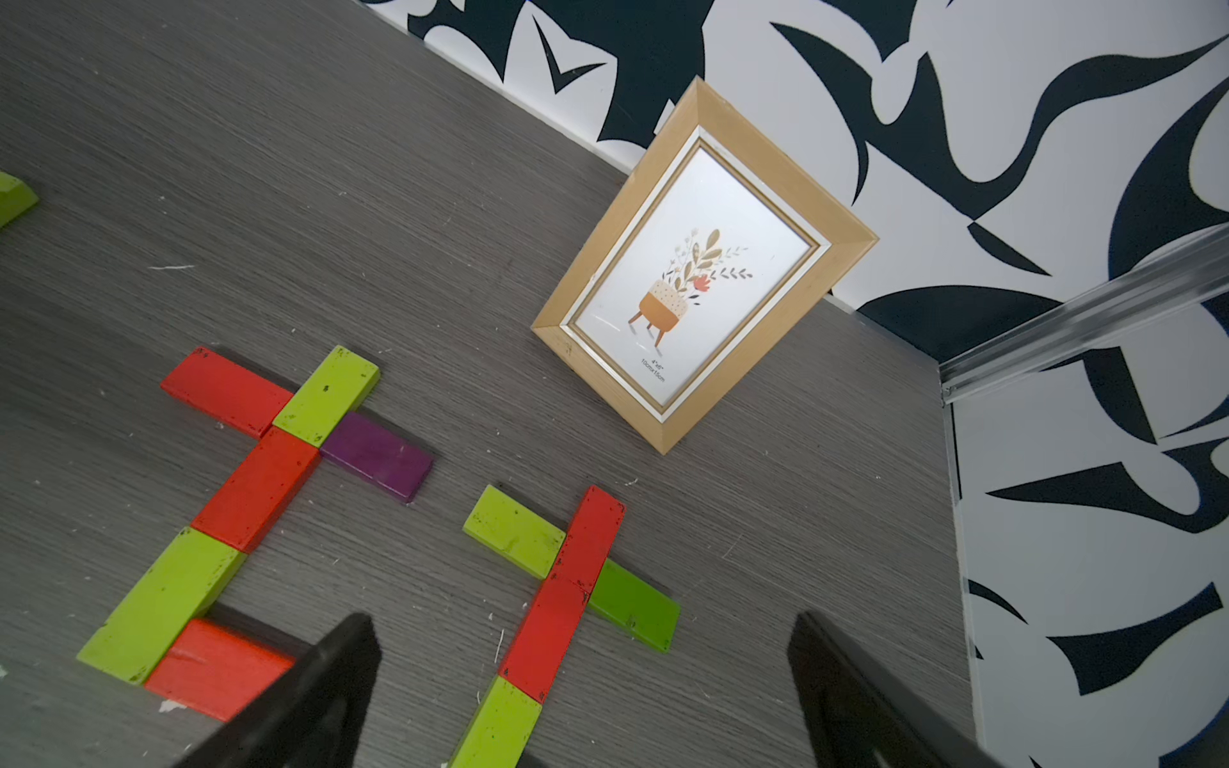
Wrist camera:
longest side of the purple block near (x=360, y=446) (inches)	2.4
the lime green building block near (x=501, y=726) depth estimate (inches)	9.0
